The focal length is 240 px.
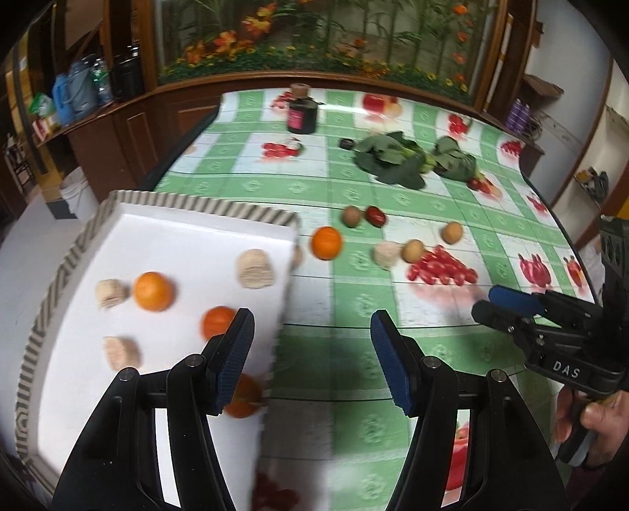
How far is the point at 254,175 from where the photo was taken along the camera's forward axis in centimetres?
30.8

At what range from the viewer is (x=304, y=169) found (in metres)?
0.33

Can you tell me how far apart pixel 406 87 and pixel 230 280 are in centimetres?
128.4

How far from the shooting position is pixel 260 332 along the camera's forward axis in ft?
0.59

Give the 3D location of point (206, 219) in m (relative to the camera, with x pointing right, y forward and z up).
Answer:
(-0.107, 0.227, 0.038)

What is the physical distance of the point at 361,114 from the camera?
451mm

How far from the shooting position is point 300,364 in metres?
0.17

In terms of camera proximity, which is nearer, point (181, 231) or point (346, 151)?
point (181, 231)

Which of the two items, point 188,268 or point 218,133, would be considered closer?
point 188,268

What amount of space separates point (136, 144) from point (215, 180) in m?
1.18

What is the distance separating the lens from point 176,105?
3.043 ft

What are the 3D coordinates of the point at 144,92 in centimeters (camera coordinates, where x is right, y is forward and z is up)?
(-86.2, 80.4, 84.5)

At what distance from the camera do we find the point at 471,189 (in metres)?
0.35

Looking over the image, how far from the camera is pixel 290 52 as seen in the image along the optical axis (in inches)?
34.10

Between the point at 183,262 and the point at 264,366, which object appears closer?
the point at 264,366

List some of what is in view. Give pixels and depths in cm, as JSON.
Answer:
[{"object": "white tray", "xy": [165, 236], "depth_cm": 22.1}, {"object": "desk", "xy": [354, 197], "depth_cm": 29.4}]

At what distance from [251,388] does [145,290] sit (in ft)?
0.36

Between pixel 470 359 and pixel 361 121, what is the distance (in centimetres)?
47.0
